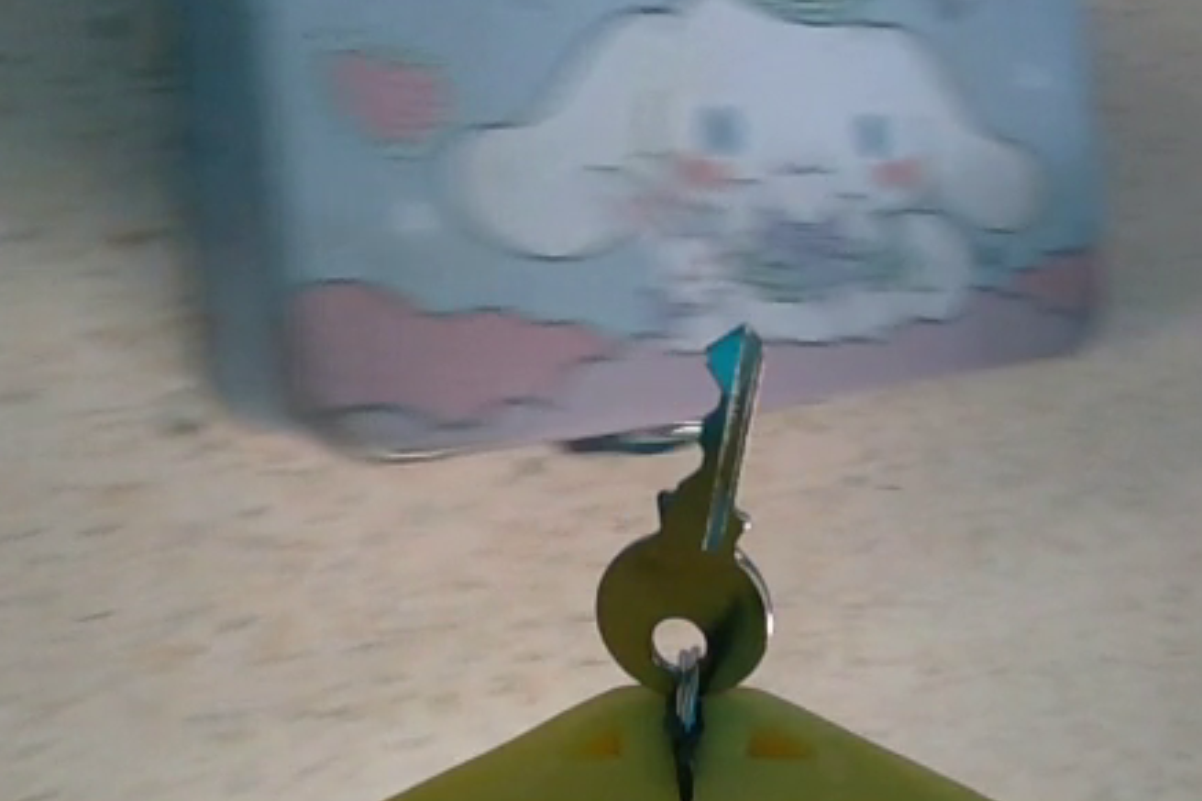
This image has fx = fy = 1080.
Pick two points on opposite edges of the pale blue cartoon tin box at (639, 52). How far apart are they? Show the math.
Physical span ≈ 18.3 cm
Edge pixels: (180, 86), (1080, 21)
Span in pixels = √((1080 - 180)² + (86 - 21)²) = 902 px
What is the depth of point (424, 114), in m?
0.147
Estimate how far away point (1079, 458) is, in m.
0.345
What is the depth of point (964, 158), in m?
0.209
